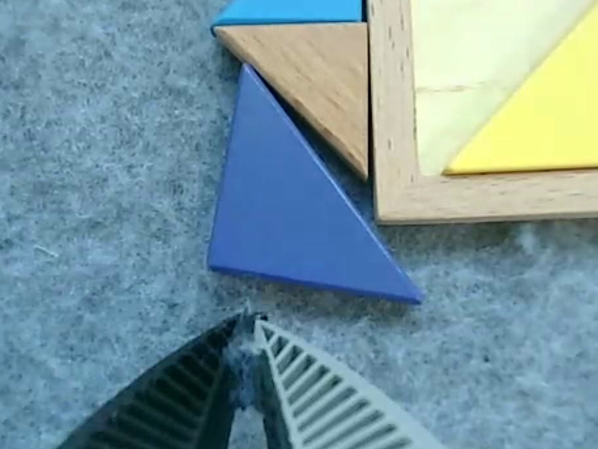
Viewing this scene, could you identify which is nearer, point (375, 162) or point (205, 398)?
point (205, 398)

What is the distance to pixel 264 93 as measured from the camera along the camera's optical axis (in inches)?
5.02

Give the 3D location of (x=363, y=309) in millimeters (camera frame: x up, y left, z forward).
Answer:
(-19, -14, 130)

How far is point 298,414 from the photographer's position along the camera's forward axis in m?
0.095

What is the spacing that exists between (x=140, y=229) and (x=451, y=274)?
7.1 centimetres

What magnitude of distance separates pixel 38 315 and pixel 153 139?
4.8 cm

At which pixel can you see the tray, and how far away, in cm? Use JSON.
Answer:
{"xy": [519, 196], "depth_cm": 12.2}

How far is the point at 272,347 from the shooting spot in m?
0.114

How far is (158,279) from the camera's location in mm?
133

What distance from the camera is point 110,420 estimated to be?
3.61 inches

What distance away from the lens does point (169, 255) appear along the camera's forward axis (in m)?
0.134

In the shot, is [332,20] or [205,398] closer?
[205,398]

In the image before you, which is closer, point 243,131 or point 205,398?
point 205,398

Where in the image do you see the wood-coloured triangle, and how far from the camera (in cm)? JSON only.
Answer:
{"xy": [316, 77], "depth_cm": 12.7}

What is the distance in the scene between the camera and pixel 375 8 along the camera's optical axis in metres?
0.128

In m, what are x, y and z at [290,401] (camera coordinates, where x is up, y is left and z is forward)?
(-0.030, 0.001, 0.099)

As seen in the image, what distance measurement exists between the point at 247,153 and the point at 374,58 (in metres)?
0.034

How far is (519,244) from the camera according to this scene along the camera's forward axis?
0.129 m

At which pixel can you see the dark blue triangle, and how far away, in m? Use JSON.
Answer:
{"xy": [290, 222], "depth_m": 0.124}

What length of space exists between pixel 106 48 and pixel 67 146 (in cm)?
2.5
